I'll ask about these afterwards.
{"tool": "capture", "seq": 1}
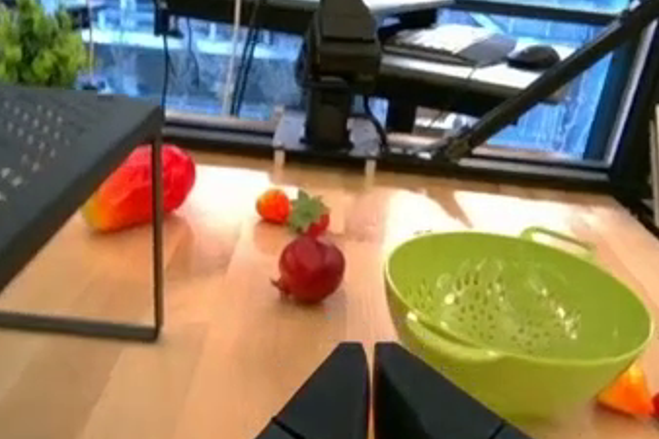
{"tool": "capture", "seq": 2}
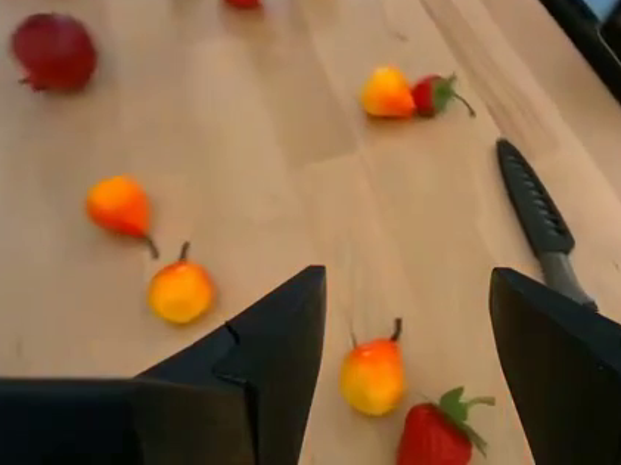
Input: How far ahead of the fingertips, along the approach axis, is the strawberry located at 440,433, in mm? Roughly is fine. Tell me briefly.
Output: It's 68 mm.
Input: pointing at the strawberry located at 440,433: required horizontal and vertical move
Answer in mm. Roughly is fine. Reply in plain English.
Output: 24 mm to the right and 112 mm down to line up with the strawberry located at 440,433.
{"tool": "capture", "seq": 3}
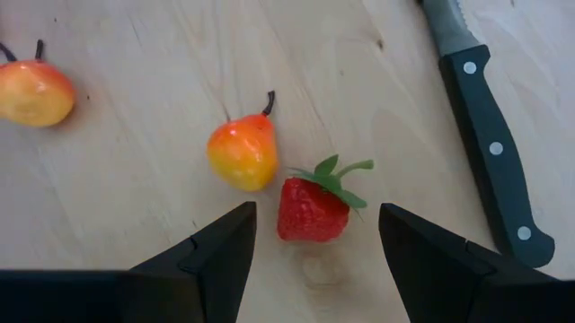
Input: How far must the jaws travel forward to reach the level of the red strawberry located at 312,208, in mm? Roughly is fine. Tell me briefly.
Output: Still 9 mm.
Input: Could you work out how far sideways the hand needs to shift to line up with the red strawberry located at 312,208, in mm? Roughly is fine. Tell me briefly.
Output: 1 mm to the left or so.
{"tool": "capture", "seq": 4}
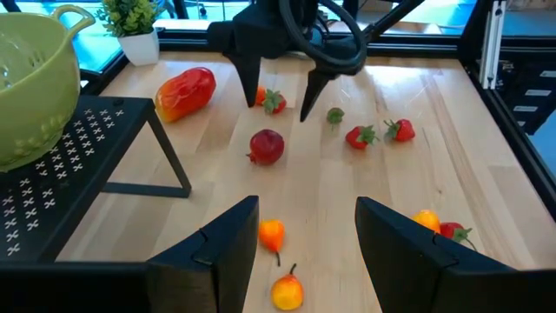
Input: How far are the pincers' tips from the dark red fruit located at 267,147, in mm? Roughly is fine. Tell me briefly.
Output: Approximately 277 mm.
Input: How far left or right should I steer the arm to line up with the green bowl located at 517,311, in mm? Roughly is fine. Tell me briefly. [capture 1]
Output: About 122 mm to the right, I think.
